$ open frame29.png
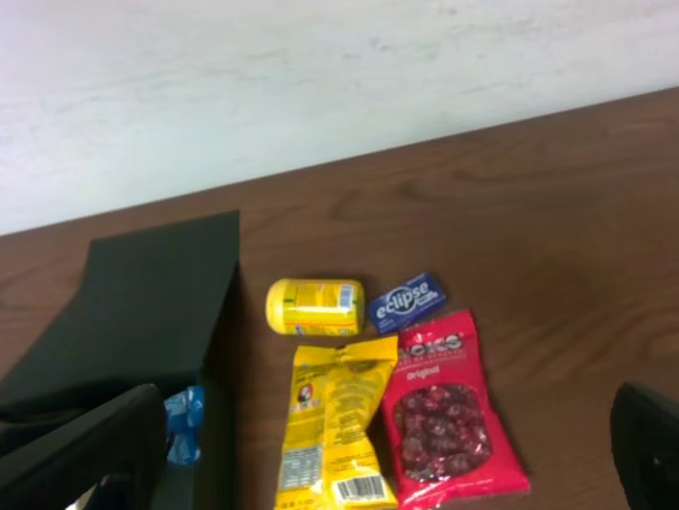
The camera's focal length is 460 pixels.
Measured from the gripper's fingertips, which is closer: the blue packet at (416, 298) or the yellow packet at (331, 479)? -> the yellow packet
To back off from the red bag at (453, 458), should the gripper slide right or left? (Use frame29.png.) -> left
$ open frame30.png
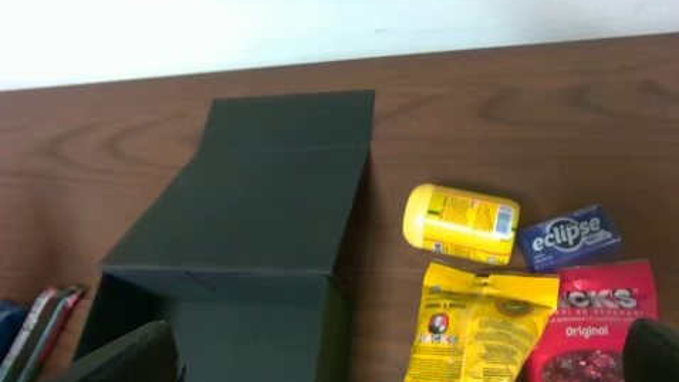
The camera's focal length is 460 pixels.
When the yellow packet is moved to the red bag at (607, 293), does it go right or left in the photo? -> right
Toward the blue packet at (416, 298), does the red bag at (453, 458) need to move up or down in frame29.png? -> up
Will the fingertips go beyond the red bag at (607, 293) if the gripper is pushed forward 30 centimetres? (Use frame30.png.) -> yes
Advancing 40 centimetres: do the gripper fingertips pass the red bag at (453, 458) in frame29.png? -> yes
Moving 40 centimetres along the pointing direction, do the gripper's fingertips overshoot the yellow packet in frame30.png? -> yes
